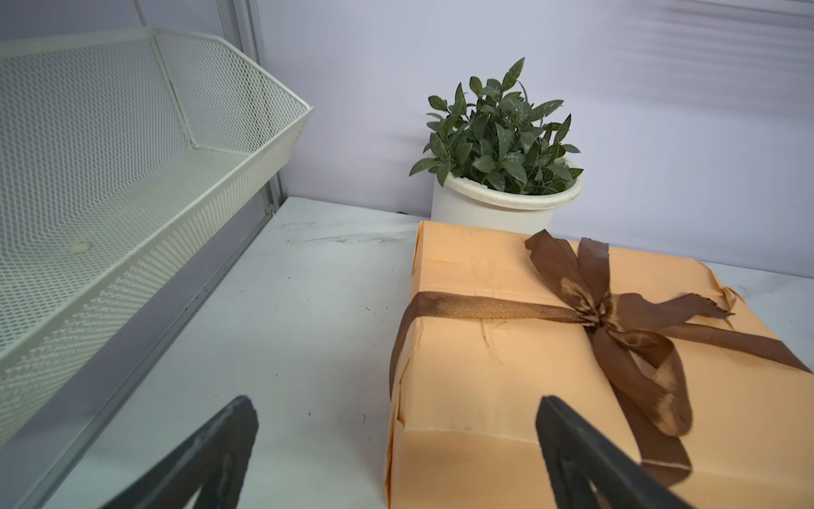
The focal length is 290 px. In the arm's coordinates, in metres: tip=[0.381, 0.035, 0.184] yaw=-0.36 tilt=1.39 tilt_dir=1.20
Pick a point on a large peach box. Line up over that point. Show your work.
Large peach box: pixel (507, 374)
Going straight down, the gripper lands: below the image
Gap right in the image ≈ 0.056 m
Gap up in the image ≈ 0.033 m
Image right, in the arm's axes = (cos(yaw), sin(yaw)) = (cos(-0.36), sin(-0.36)) = (0.936, -0.352)
Image up, in the arm's axes = (-sin(yaw), cos(yaw)) = (0.352, 0.936)
Move = gap right × image right + gap up × image up = 0.056 × (0.936, -0.352) + 0.033 × (0.352, 0.936) = (0.064, 0.011) m
Goal = tip + move = (0.381, 0.035) + (0.064, 0.011) = (0.445, 0.046) m
Length of the move = √(0.064² + 0.011²) = 0.065 m
Lined up to begin with (within 0.02 m)? 0.065 ≥ 0.02, so no
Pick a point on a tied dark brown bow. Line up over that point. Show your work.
Tied dark brown bow: pixel (603, 317)
Going straight down, the gripper lands: below the image
Gap right in the image ≈ 0.118 m
Gap up in the image ≈ 0.064 m
Image right, in the arm's axes = (cos(yaw), sin(yaw)) = (cos(-0.36), sin(-0.36)) = (0.936, -0.352)
Image up, in the arm's axes = (-sin(yaw), cos(yaw)) = (0.352, 0.936)
Move = gap right × image right + gap up × image up = 0.118 × (0.936, -0.352) + 0.064 × (0.352, 0.936) = (0.133, 0.018) m
Goal = tip + move = (0.381, 0.035) + (0.133, 0.018) = (0.514, 0.053) m
Length of the move = √(0.133² + 0.018²) = 0.134 m
Lined up to begin with (within 0.02 m)? 0.134 ≥ 0.02, so no
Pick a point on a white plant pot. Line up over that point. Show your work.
White plant pot: pixel (497, 211)
Going straight down, the gripper lands: below the image
Gap right in the image ≈ 0.095 m
Gap up in the image ≈ 0.194 m
Image right, in the arm's axes = (cos(yaw), sin(yaw)) = (cos(-0.36), sin(-0.36)) = (0.936, -0.352)
Image up, in the arm's axes = (-sin(yaw), cos(yaw)) = (0.352, 0.936)
Move = gap right × image right + gap up × image up = 0.095 × (0.936, -0.352) + 0.194 × (0.352, 0.936) = (0.157, 0.148) m
Goal = tip + move = (0.381, 0.035) + (0.157, 0.148) = (0.538, 0.183) m
Length of the move = √(0.157² + 0.148²) = 0.216 m
Lined up to begin with (within 0.02 m)? 0.216 ≥ 0.02, so no
